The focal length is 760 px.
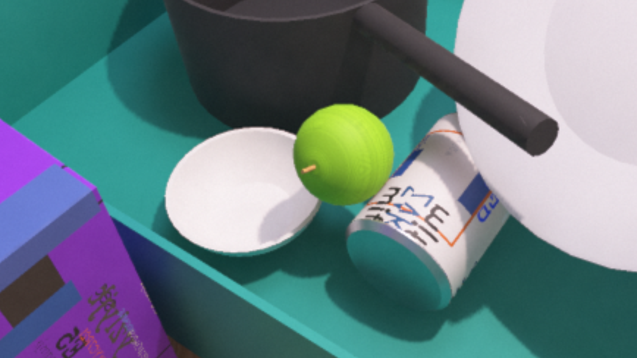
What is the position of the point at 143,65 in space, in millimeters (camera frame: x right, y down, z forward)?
(-143, -94, 640)

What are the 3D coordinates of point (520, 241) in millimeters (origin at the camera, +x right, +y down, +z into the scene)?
(133, 41, 495)

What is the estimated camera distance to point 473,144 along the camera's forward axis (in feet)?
1.478

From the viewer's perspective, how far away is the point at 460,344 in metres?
0.453

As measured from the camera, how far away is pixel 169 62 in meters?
0.640

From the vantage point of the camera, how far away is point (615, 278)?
18.55 inches

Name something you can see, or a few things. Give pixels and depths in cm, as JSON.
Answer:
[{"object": "box", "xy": [28, 295], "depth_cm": 30.9}, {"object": "can", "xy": [427, 223], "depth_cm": 42.3}]

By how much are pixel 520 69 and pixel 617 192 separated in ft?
0.326

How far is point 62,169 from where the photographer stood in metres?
0.316

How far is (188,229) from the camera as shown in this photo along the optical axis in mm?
498

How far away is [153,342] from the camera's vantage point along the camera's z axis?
39.4 centimetres

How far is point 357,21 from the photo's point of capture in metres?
0.485
